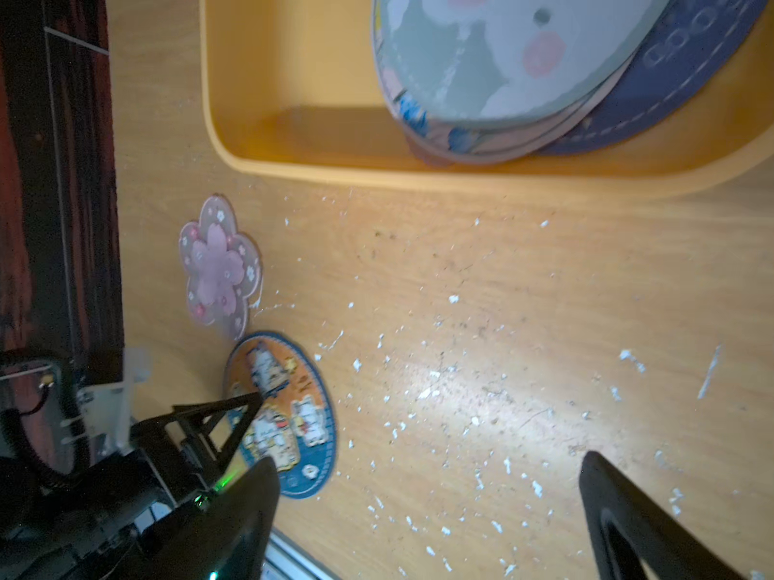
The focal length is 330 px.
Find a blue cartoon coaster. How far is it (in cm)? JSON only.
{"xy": [698, 33], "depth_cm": 16.2}
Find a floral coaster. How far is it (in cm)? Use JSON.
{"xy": [221, 258], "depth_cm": 37.4}
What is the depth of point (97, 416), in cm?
27.6
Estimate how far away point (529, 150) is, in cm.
19.8
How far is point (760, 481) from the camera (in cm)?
17.8
